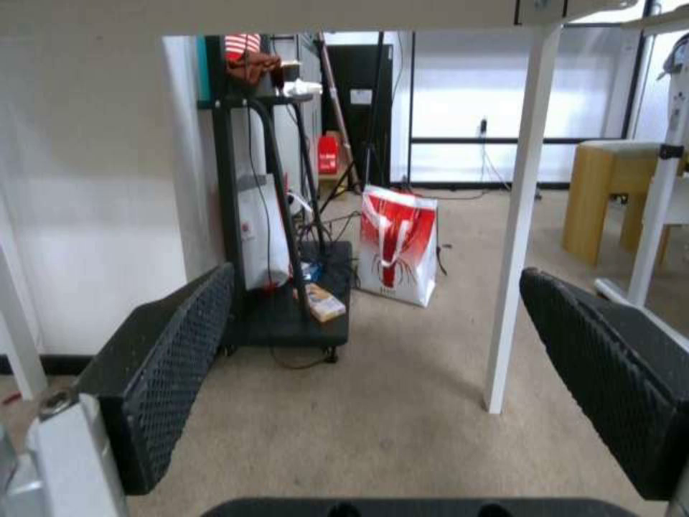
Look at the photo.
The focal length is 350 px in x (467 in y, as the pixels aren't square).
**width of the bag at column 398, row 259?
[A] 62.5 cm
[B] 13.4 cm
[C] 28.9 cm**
C

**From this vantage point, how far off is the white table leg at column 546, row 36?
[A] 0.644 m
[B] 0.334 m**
A

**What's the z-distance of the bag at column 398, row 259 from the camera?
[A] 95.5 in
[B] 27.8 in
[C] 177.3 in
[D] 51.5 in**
D

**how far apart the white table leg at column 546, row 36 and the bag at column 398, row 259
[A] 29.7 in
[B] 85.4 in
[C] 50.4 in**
A

